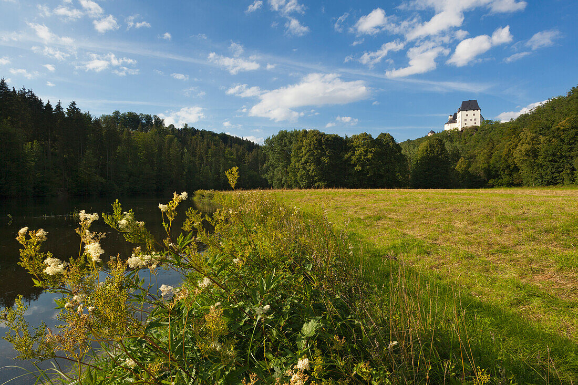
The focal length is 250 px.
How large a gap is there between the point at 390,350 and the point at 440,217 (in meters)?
8.29

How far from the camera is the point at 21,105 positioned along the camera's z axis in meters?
36.3

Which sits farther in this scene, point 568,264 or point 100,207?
point 100,207

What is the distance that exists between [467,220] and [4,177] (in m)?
43.1

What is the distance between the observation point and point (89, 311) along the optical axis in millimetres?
1404

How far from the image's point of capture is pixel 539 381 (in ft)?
7.85

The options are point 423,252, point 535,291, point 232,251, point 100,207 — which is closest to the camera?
point 232,251

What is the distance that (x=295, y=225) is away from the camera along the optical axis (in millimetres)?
4680

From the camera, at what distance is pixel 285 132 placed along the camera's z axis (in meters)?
51.8

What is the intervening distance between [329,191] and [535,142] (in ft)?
139

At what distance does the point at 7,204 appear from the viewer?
77.0 feet

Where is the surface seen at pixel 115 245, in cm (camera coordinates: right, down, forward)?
(-614, 188, 903)

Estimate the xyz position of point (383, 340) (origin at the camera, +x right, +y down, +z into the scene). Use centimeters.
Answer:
(77, 121, 207)

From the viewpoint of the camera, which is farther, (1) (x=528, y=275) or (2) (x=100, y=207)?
(2) (x=100, y=207)

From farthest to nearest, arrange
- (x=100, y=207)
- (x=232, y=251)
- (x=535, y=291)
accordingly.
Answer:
1. (x=100, y=207)
2. (x=535, y=291)
3. (x=232, y=251)

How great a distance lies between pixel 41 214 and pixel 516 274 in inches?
945

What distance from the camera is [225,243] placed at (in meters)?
2.87

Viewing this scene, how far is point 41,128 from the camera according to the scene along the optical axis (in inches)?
1512

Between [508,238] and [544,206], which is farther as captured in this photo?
[544,206]

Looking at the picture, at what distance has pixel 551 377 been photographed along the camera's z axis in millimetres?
2471

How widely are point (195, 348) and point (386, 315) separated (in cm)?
198

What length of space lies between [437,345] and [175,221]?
14557 millimetres

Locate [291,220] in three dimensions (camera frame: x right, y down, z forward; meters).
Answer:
(0.05, 0.58, 5.34)
